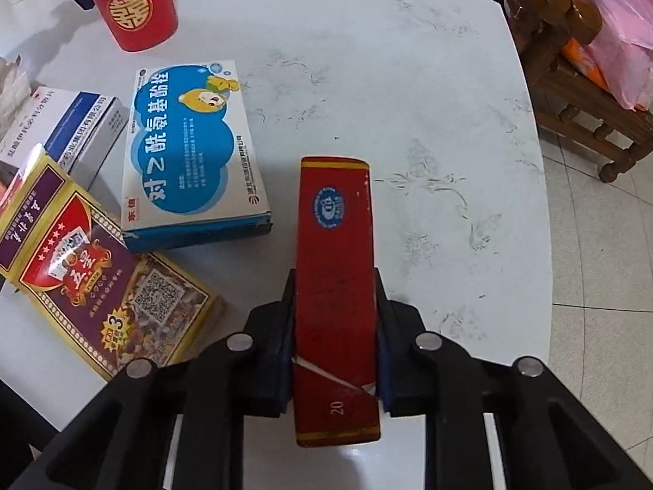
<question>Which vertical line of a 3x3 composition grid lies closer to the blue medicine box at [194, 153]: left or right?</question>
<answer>left</answer>
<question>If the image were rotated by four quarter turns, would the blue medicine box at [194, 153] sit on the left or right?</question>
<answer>left</answer>
